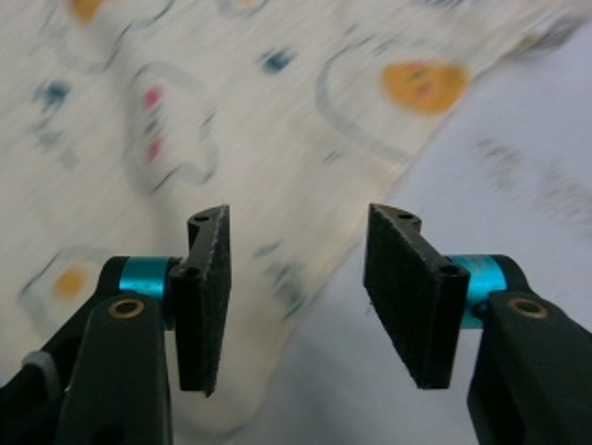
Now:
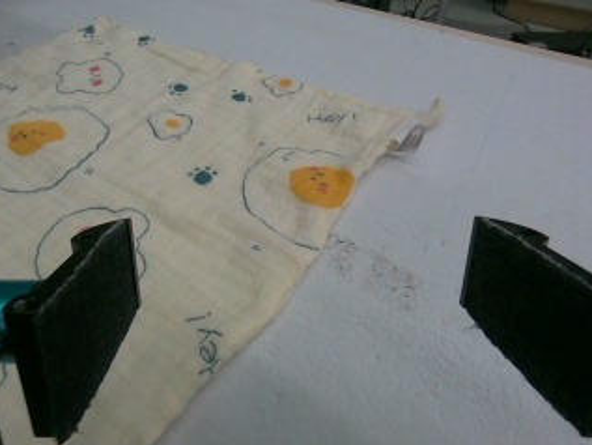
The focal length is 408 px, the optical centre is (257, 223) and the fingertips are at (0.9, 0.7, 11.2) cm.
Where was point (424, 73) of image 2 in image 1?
out of view
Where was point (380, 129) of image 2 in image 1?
[511, 19]
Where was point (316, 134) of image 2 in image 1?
[424, 20]
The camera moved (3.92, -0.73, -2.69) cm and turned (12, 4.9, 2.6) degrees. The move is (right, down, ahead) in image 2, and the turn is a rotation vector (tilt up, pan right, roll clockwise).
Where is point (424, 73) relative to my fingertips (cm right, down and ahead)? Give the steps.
Same point in image 1: out of view, so can't triangulate
Depth ≈ 31.3 cm
Right of the camera ≈ 13.0 cm
Down from the camera ≈ -11.6 cm
Offset = (right, down, depth) - fingertips = (13.0, -11.6, 31.3) - (0.9, 0.7, 11.2) = (12.1, -12.3, 20.1) cm
Is that point where the fingertips would close? no
